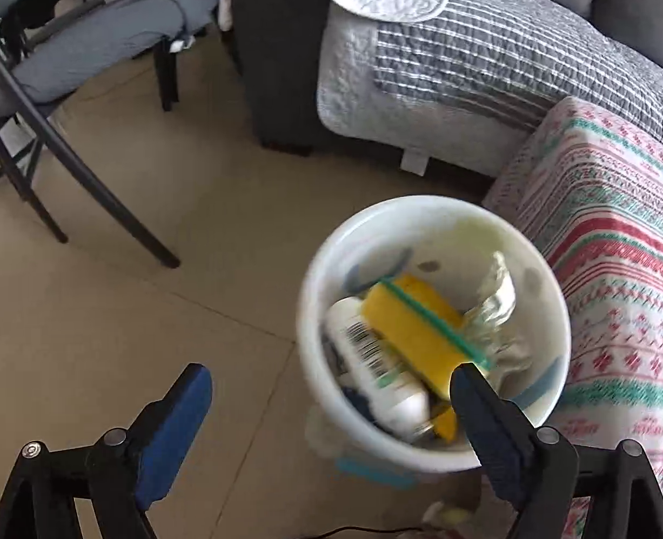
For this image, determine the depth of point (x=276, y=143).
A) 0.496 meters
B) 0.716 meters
B
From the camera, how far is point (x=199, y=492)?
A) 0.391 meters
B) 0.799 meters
A
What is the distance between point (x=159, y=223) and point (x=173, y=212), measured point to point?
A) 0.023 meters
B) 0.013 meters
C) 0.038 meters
C
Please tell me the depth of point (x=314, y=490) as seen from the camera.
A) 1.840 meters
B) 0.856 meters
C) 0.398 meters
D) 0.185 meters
C
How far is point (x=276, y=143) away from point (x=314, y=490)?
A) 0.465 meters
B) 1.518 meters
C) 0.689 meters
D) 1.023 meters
C
